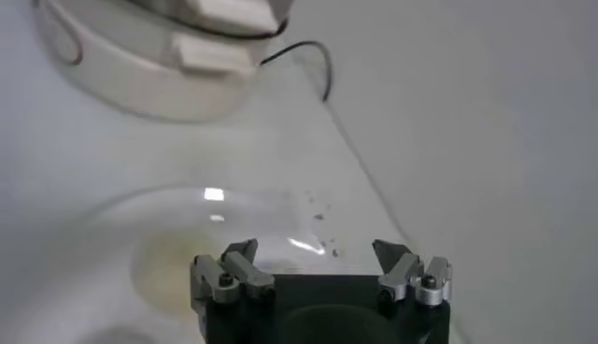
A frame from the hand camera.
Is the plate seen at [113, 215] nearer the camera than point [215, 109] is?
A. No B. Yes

B

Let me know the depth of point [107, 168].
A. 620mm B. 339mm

B

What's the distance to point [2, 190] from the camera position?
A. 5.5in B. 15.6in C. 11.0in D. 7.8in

C

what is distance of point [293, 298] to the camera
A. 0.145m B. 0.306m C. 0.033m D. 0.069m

A

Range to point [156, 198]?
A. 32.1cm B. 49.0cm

A

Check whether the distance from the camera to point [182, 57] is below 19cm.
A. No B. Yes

A

